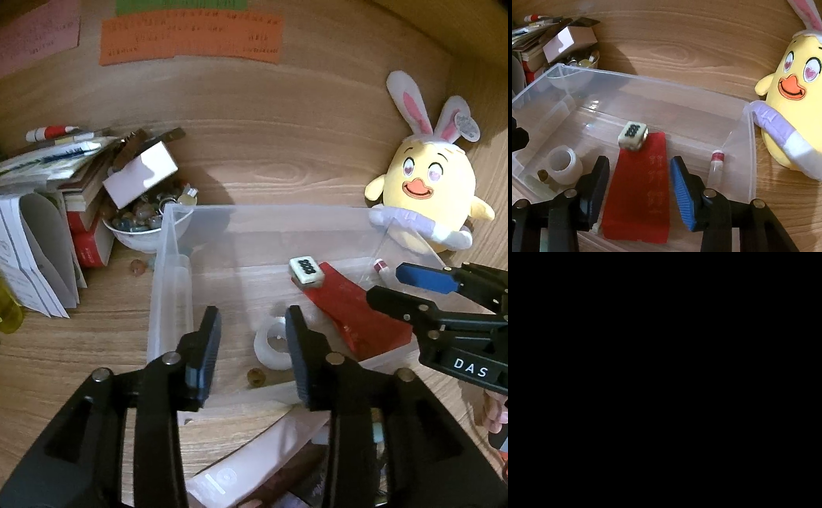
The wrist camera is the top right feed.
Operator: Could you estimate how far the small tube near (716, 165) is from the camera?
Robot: 181 millimeters
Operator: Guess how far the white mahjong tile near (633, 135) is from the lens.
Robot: 195 millimeters
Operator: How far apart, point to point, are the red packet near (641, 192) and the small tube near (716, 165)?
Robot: 87 millimeters
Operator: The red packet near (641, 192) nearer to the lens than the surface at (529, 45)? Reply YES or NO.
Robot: YES
